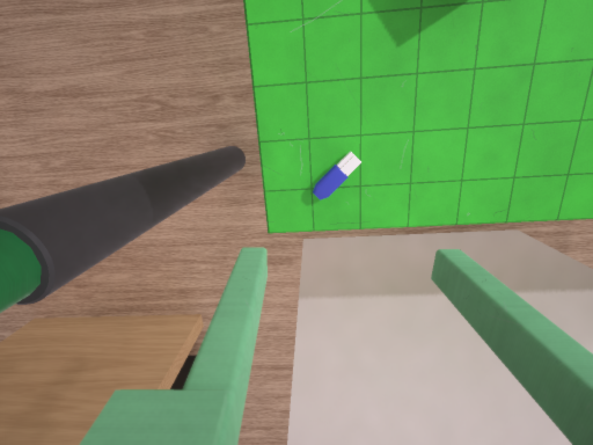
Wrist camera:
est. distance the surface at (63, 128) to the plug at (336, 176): 117.4 cm
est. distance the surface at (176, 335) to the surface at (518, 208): 115.8 cm
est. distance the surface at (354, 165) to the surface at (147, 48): 98.5 cm
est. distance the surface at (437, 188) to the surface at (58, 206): 35.5 cm
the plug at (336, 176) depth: 22.4 cm
